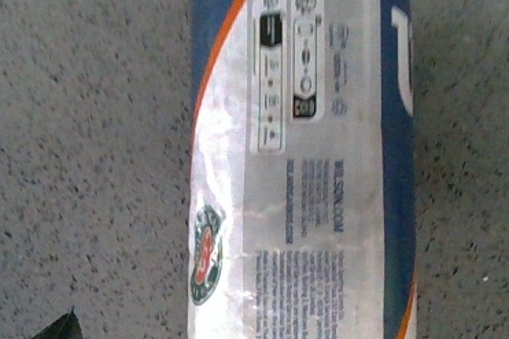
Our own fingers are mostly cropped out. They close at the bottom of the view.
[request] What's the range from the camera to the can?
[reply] 15.0 cm
